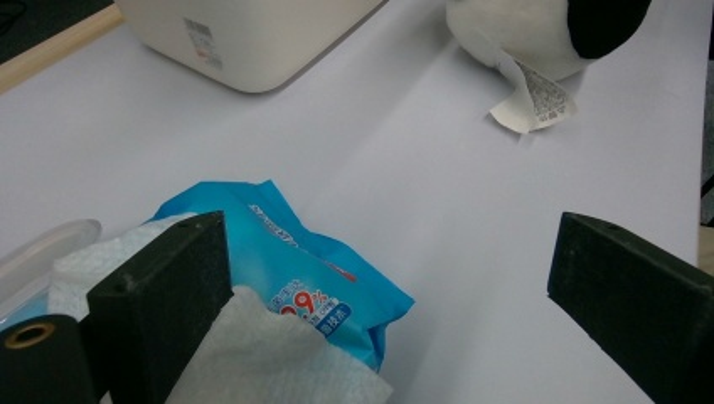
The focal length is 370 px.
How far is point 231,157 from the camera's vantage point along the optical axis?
0.263 m

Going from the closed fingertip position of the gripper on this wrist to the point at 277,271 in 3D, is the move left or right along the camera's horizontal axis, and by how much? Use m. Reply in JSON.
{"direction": "left", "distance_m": 0.041}

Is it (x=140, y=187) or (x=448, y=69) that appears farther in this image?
(x=448, y=69)

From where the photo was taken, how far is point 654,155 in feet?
0.891

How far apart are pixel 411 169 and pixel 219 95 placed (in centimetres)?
17.0

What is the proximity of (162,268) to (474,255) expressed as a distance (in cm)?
19.1

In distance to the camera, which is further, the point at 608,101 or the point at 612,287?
the point at 608,101

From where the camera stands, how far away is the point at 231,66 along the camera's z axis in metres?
0.269

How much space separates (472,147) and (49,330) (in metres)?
0.262

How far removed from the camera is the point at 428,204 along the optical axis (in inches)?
9.62

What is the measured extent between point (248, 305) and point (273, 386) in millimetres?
29

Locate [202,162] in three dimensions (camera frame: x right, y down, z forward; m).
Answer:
(-0.110, -0.028, 0.260)

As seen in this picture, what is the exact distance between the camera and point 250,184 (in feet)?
0.660

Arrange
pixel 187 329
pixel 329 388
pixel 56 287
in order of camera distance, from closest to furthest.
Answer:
pixel 187 329 → pixel 56 287 → pixel 329 388

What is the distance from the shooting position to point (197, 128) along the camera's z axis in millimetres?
279

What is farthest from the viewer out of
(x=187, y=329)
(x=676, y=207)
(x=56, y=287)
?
(x=676, y=207)

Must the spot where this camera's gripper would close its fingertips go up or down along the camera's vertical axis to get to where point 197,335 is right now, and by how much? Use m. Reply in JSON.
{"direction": "down", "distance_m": 0.021}

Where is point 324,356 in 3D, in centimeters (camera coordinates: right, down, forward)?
(-1.2, 5.5, 13.0)

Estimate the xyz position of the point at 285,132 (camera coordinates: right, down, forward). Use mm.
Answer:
(-55, -53, 278)

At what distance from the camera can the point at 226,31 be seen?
242 millimetres

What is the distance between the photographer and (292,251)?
152mm

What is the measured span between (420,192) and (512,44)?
0.471 feet

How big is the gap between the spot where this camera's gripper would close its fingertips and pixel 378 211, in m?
0.127

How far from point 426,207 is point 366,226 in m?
0.043

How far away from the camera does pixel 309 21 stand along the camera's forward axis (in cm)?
28.5

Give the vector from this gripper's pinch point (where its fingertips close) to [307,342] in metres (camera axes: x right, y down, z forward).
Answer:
(-0.027, 0.042, 0.015)

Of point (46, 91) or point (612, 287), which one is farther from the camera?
point (46, 91)
